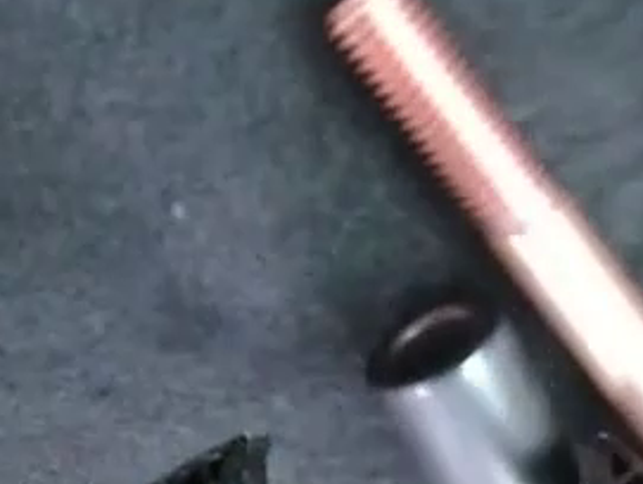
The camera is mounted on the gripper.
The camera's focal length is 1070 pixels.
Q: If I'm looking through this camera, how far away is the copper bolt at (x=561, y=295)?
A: Around 13.4 cm.
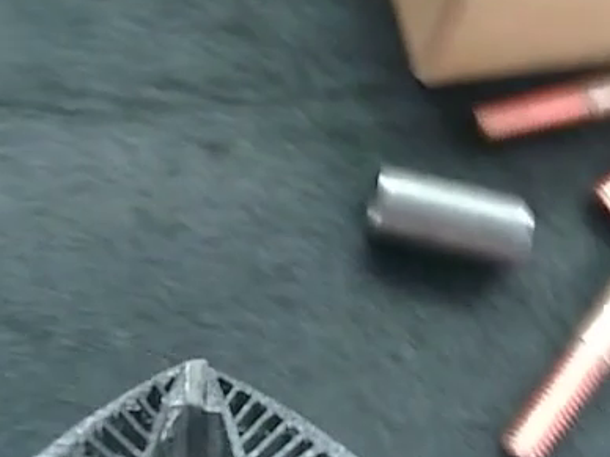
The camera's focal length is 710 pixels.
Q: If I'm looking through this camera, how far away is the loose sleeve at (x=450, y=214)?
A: Around 15.2 cm.
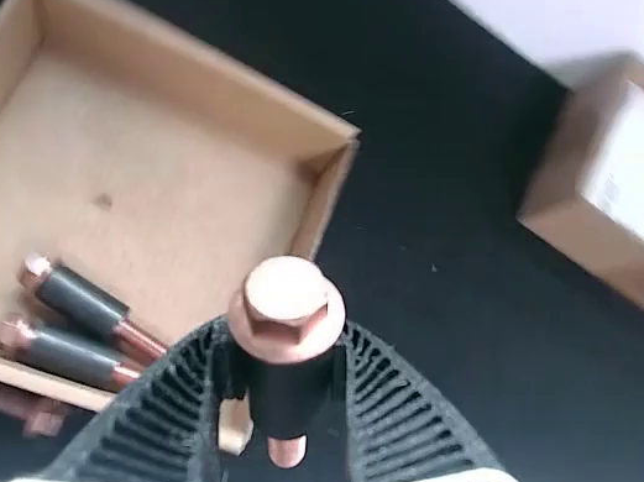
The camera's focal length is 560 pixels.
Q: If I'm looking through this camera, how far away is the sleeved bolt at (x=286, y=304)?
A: Around 10.8 cm.
